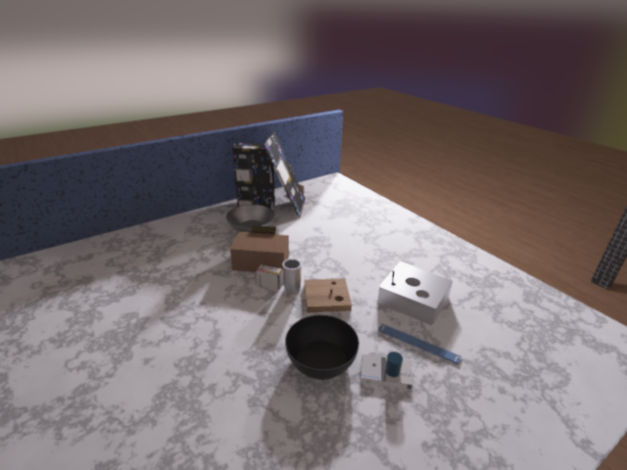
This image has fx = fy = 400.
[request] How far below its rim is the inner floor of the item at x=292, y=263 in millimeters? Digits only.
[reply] 62
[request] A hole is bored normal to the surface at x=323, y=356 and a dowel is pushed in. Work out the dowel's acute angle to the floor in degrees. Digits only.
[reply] 90
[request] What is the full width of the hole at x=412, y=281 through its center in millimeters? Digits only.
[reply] 32
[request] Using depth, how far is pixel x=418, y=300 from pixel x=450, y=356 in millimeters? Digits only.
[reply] 115
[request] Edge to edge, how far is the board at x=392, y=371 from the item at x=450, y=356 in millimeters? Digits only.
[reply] 44
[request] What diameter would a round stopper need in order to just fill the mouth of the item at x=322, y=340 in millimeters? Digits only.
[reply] 119
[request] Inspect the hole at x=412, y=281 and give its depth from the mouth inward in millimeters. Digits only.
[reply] 10
